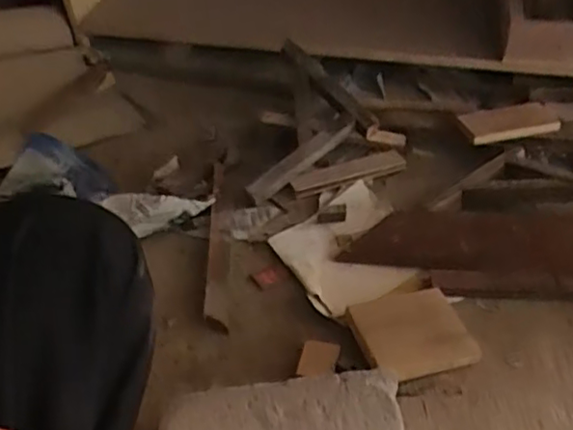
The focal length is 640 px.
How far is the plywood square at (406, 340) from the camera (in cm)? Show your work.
Edge pixels: (361, 349), (461, 321)
Physical size ≈ 12.6 cm
Size in pixels = √((461 - 361)² + (349 - 321)²) = 104 px
Distance from the camera = focal length × physical size / size in pixels = 640 × 12.6 / 104 = 77.5 cm
